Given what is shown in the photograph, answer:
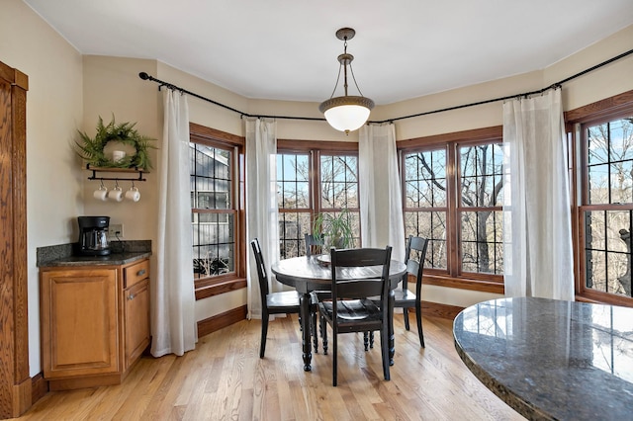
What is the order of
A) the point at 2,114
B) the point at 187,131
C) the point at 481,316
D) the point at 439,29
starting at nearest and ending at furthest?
1. the point at 481,316
2. the point at 2,114
3. the point at 439,29
4. the point at 187,131

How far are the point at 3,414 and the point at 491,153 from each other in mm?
4665

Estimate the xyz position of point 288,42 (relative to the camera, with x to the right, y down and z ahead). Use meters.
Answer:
(-0.24, -1.42, 2.73)

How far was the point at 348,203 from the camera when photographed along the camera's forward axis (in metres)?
4.29

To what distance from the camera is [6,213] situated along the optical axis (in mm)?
2047

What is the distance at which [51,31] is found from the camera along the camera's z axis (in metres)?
2.46

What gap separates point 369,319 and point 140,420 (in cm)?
161

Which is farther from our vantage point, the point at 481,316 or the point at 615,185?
the point at 615,185

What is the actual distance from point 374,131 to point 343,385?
2.92 meters

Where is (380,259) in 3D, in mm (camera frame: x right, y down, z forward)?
(452, 347, 2283)

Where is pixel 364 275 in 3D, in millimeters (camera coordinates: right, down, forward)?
(392, 530, 2637)

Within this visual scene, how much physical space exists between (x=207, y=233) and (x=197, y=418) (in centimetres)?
194

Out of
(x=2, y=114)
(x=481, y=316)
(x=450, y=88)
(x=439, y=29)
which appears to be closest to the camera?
(x=481, y=316)

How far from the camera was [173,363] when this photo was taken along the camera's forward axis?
275 centimetres

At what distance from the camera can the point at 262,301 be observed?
2797 mm

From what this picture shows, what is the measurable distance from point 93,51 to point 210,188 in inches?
62.6

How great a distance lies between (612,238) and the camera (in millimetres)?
2793

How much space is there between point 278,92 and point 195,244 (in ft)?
6.54

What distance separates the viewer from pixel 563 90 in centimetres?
308

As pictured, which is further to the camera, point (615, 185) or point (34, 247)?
point (615, 185)

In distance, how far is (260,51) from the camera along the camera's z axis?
9.47 ft

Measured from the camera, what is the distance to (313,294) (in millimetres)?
2939

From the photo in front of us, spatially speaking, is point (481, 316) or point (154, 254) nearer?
point (481, 316)
